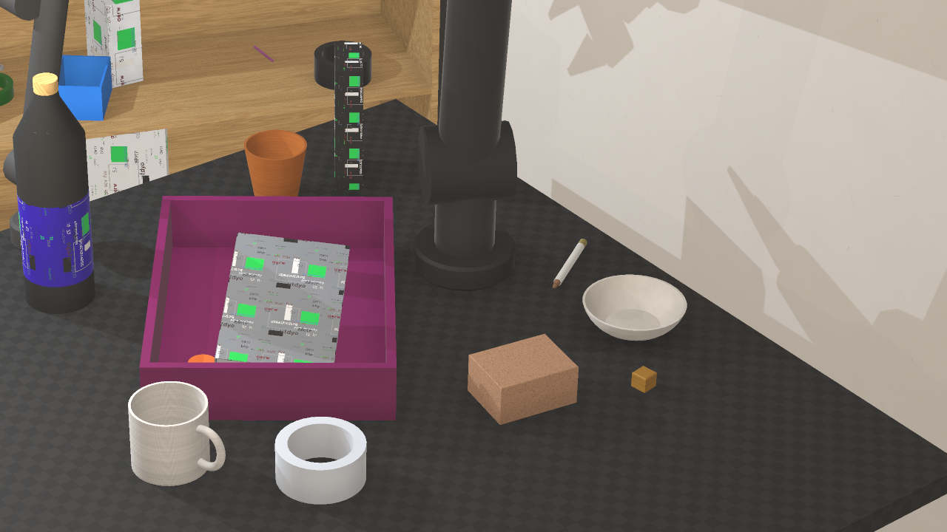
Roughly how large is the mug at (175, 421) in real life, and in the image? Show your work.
True span ≈ 12.1 cm
Edge pixels: (173, 381), (179, 484)
Span in pixels = √((179 − 173)² + (484 − 381)²) = 103 px
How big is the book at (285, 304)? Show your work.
True span ≈ 14.1 cm
Edge pixels: (226, 296), (340, 312)
Span in pixels = √((340 − 226)² + (312 − 296)²) = 115 px
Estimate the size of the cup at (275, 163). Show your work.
True span ≈ 7.4 cm
Edge pixels: (248, 163), (303, 163)
Span in pixels = 303 − 248 = 55 px
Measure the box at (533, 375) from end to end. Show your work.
True span ≈ 13.1 cm
Edge pixels: (471, 393), (575, 364)
Span in pixels = √((575 − 471)² + (393 − 364)²) = 108 px
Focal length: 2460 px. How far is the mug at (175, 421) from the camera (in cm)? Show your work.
Depth = focal length × true span / span in pixels = 2460 × 12.1 / 103 = 289.0 cm
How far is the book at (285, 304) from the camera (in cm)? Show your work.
Depth = focal length × true span / span in pixels = 2460 × 14.1 / 115 = 301.6 cm
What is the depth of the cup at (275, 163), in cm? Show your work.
Depth = focal length × true span / span in pixels = 2460 × 7.4 / 55 = 331.0 cm
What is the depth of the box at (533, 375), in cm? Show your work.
Depth = focal length × true span / span in pixels = 2460 × 13.1 / 108 = 298.4 cm
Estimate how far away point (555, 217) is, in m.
3.340
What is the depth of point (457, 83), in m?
3.021
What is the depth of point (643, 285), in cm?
314.8
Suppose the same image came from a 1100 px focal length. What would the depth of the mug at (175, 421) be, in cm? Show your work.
Depth = focal length × true span / span in pixels = 1100 × 12.1 / 103 = 129.2 cm
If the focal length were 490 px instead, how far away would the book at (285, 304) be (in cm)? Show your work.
Depth = focal length × true span / span in pixels = 490 × 14.1 / 115 = 60.1 cm
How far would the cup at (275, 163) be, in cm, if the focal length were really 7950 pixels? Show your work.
Depth = focal length × true span / span in pixels = 7950 × 7.4 / 55 = 1069.6 cm
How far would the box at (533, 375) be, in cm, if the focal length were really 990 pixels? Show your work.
Depth = focal length × true span / span in pixels = 990 × 13.1 / 108 = 120.1 cm
